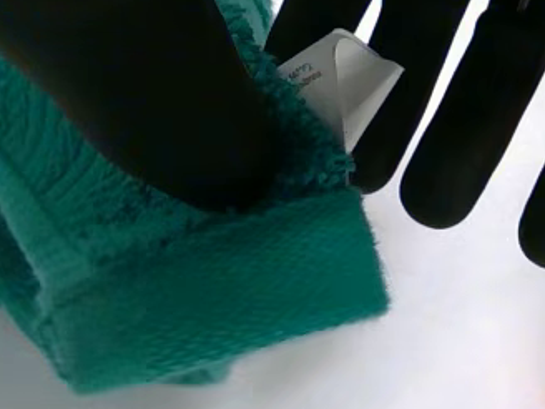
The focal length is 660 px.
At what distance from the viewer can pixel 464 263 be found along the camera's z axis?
310mm

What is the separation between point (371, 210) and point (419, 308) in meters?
0.049

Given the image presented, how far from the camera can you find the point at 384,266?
0.934ft

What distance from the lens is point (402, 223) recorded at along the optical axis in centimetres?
30.0

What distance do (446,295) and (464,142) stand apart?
181 millimetres

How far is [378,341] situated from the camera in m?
0.266

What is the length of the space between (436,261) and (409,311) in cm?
3.2

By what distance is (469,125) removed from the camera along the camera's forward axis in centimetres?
12.8

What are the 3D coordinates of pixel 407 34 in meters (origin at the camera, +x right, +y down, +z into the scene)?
(0.028, -0.035, 0.133)

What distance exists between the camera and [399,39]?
0.134 metres

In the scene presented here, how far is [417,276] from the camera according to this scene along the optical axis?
0.955 feet

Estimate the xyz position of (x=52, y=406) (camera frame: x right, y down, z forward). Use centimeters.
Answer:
(-6.4, 6.0, 19.8)

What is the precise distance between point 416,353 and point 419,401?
21 millimetres

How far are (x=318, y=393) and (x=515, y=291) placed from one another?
0.447ft

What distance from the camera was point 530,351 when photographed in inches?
12.30

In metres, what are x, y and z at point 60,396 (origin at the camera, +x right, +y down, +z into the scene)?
(-0.063, 0.058, 0.201)

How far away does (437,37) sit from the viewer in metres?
0.134
